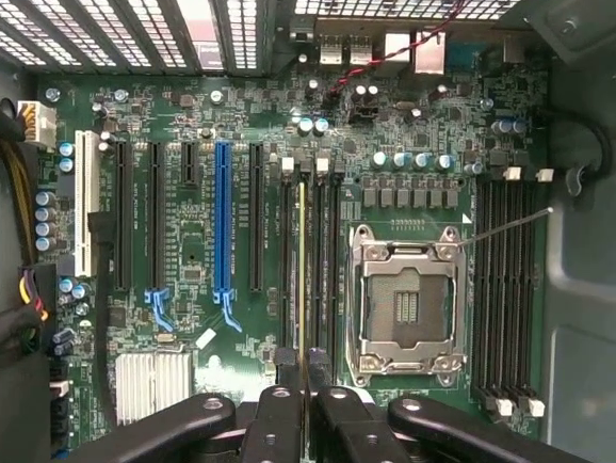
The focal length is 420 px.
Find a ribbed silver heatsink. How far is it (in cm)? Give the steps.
Location: (157, 383)
Endpoints: (115, 387), (193, 387)
Apparent span = 193 - 115 = 78 px
Actual span: about 4.7 cm
Depth = focal length * actual span / apparent span = 420 * 4.7 / 78 = 25.3 cm
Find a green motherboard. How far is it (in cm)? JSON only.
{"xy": [199, 280], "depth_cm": 26.3}
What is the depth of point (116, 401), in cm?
26.1
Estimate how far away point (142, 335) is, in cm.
26.4
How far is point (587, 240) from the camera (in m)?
0.241
